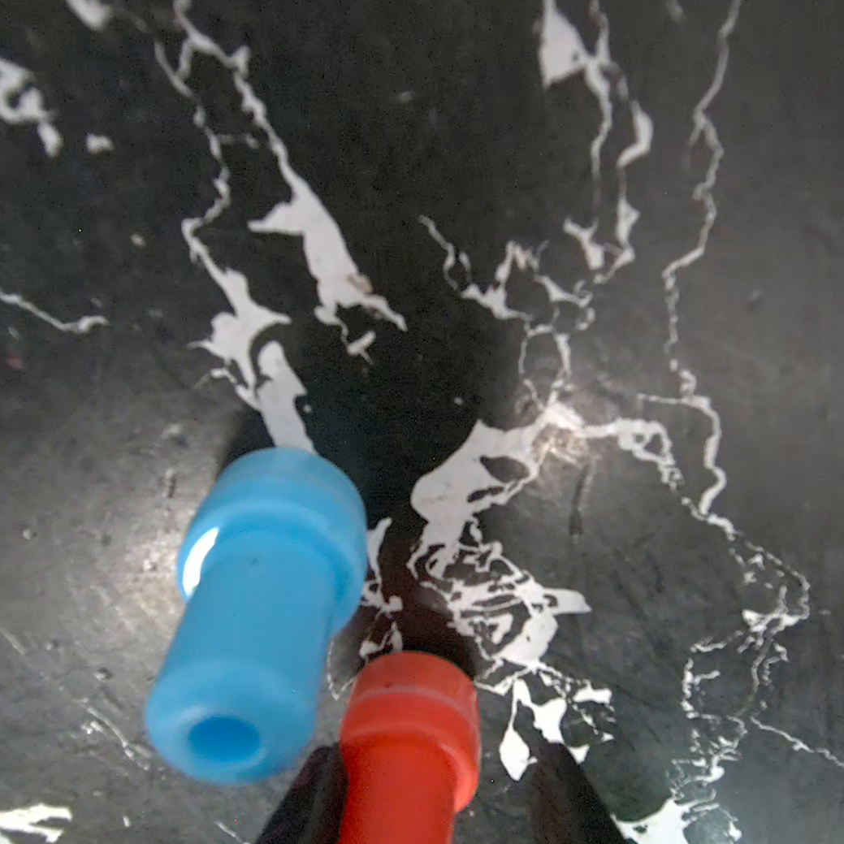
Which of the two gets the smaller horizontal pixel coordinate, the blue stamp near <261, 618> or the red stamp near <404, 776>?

the blue stamp

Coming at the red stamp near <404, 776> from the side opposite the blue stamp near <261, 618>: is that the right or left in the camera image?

right

